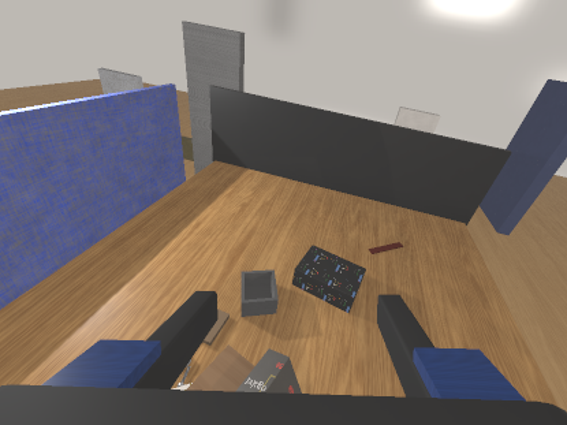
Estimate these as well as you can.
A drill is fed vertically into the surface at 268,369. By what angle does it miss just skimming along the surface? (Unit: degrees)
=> 63
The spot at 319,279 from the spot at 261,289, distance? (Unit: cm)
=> 13.5
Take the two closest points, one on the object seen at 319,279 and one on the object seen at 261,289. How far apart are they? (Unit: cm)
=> 4.6
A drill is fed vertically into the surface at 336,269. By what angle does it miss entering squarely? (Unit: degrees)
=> 0
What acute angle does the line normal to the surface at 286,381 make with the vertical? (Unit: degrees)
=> 63
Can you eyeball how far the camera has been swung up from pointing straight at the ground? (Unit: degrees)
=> 55
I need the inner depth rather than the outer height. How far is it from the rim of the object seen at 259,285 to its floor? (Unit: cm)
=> 4.1
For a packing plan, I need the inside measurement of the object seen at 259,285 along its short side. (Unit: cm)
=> 6.1
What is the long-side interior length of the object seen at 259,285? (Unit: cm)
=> 6.8
